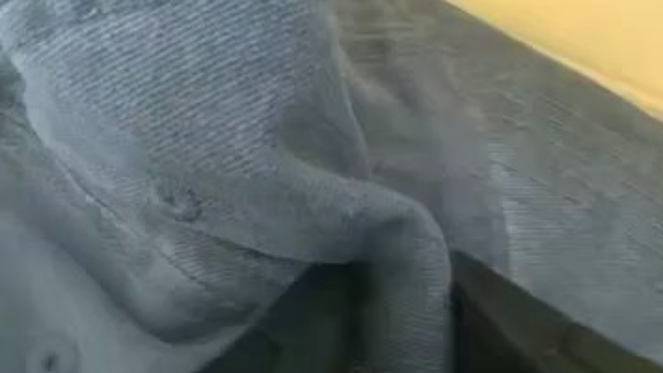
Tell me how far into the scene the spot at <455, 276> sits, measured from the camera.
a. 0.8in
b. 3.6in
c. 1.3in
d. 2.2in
b.
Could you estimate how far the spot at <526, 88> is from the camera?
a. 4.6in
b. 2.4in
a.
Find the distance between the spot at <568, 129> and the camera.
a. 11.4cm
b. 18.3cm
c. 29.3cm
a.
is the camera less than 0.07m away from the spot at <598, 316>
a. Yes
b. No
b.
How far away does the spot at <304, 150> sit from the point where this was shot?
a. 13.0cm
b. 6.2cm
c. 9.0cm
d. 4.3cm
c.
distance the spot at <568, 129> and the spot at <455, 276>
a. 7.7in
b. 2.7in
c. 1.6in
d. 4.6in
c.
